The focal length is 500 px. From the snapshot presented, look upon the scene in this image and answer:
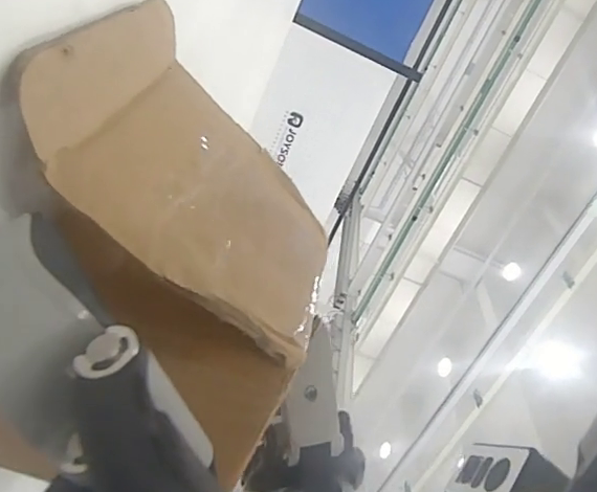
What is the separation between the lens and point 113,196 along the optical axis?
127 mm

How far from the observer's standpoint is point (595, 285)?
165.78 inches

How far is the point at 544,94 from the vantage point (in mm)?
4620

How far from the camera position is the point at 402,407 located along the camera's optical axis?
20.443 ft

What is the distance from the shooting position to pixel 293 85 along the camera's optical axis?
319.5 centimetres

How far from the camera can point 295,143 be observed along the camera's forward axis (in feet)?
11.002

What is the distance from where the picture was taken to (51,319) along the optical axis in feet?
0.305

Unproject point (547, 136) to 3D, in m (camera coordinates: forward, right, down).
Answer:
(4.606, 2.455, -1.088)

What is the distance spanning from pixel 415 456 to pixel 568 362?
7.381 ft

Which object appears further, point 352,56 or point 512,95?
point 512,95

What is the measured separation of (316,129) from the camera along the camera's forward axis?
3286 millimetres

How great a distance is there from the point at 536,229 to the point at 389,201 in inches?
66.34

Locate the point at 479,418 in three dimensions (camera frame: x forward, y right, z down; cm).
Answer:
(530.9, 195.7, 189.9)

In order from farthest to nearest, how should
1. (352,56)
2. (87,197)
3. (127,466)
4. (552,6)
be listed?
(552,6)
(352,56)
(87,197)
(127,466)

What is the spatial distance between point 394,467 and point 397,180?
10.931ft

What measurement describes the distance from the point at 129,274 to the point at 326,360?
98mm

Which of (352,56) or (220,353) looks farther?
(352,56)

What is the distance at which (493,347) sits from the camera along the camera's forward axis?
4867 mm

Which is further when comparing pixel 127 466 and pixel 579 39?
pixel 579 39

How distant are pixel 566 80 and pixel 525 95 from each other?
1.453 ft

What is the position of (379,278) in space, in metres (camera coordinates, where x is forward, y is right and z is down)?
(5.974, 0.966, 0.395)

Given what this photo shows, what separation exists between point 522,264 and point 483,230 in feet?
2.175

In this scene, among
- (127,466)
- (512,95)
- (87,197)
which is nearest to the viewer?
(127,466)
